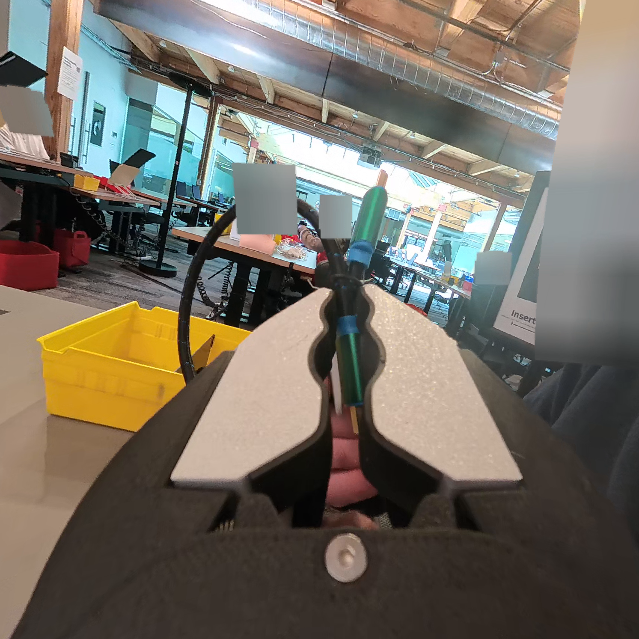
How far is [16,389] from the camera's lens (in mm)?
498

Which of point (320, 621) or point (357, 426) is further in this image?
point (357, 426)

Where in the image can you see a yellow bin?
(115, 370)

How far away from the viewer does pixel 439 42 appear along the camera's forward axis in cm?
343.3

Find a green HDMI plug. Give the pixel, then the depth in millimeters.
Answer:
[350, 365], 123 millimeters

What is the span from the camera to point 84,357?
1.413 ft

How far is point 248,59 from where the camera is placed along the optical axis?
12.722 ft

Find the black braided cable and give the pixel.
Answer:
(188,290)

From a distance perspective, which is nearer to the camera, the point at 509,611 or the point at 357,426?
the point at 509,611

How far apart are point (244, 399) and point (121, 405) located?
44.6cm

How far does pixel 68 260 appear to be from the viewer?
3.234m

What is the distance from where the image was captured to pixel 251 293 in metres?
4.009

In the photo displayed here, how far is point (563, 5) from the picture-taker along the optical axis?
2842 mm

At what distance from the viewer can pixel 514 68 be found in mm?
3562

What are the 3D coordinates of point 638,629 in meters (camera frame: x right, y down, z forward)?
(0.042, 0.041, 0.042)

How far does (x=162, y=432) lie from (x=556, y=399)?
406 mm

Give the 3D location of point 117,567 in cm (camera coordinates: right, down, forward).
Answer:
(-3.0, 3.7, 5.4)

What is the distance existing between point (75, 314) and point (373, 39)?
3792 millimetres

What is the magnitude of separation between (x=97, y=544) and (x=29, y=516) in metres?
0.386
